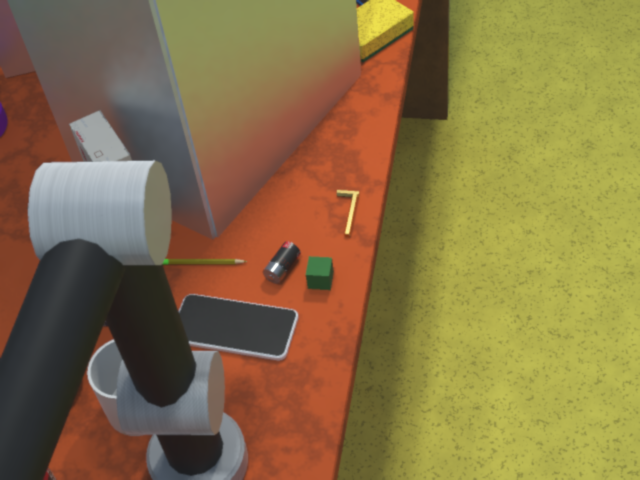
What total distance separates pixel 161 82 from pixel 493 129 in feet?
4.400

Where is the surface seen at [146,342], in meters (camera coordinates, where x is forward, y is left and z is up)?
(0.863, 0.149, -0.088)

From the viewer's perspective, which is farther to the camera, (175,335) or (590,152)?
(590,152)

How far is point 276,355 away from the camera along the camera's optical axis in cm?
117.4

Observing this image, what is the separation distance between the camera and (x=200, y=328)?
120.8 centimetres

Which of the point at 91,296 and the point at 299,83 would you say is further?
the point at 299,83

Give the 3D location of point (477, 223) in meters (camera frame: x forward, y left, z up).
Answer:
(2.143, -0.336, 0.035)

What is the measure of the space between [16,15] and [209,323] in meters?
0.430

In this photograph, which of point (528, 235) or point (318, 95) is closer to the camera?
point (318, 95)

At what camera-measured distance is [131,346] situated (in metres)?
0.868

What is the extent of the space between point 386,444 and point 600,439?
383mm

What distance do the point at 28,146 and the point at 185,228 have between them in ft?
0.983

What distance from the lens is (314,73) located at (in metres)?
1.359

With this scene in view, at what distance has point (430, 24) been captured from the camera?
7.023ft

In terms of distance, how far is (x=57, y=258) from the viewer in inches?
29.32

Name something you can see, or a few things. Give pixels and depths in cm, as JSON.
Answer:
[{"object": "sponge", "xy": [381, 25], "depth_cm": 149.7}, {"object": "battery", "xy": [281, 262], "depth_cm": 124.0}]

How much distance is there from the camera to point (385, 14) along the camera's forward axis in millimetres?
1513

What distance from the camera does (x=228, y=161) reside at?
1257mm
